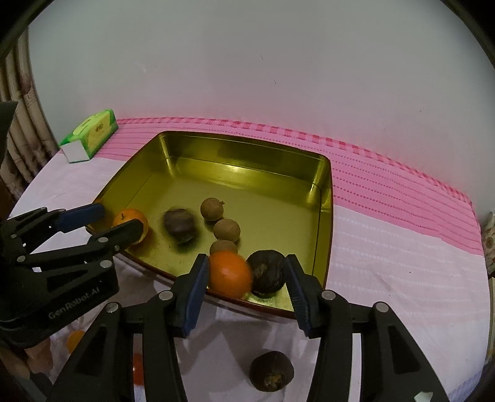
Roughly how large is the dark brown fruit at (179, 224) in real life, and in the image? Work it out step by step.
Real size ≈ 3.3 cm
Edge pixels: (177, 208), (183, 242)
Size in pixels = √((183 − 177)² + (242 − 208)²) = 35 px
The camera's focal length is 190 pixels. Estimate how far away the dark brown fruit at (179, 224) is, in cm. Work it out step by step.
Depth = focal length × real size / size in pixels = 190 × 3.3 / 35 = 17.9 cm
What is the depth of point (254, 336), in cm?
13.2
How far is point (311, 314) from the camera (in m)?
0.07
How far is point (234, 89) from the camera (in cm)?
29.5
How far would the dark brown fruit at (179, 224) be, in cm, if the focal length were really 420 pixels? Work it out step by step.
Depth = focal length × real size / size in pixels = 420 × 3.3 / 35 = 39.6 cm
